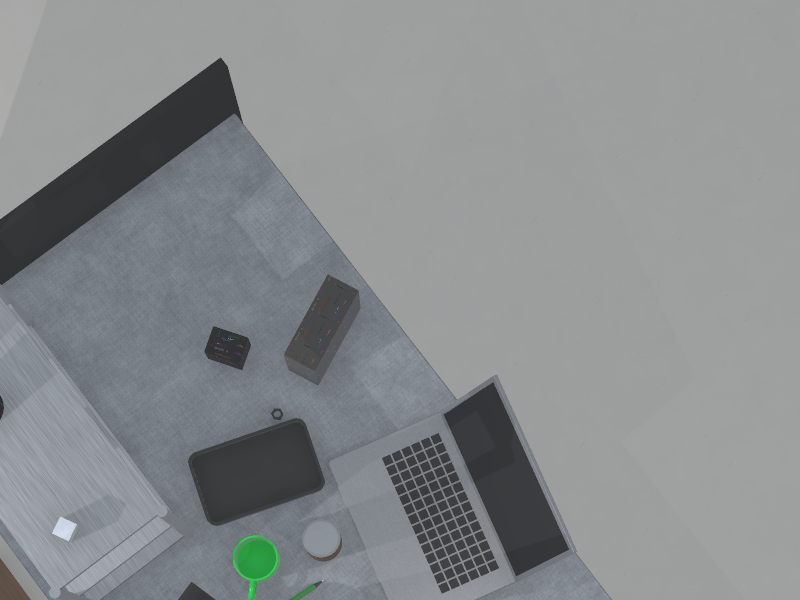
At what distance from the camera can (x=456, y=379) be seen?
16.137 ft

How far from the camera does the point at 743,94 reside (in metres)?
5.020

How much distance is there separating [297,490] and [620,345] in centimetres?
95.1

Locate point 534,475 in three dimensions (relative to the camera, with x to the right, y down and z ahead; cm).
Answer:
(23.0, 30.0, 409.4)

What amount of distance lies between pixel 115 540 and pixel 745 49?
194.7 cm

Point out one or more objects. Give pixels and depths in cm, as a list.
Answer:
- can [322,540]: 413.3 cm
- box [322,330]: 412.7 cm

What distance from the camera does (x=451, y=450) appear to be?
14.009 ft

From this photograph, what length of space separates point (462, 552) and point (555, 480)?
0.682 m

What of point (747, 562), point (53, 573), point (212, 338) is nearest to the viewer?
point (53, 573)

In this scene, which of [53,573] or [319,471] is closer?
[53,573]

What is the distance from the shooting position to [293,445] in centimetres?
428.1

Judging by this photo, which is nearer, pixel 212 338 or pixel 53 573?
pixel 53 573

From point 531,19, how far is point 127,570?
1545 millimetres

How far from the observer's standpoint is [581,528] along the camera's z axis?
4867mm

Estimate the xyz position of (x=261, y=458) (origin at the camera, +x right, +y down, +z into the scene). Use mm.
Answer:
(-247, 283, 4277)

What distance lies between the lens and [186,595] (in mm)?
3424

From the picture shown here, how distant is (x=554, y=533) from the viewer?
409.2cm

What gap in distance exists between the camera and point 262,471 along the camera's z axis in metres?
4.273
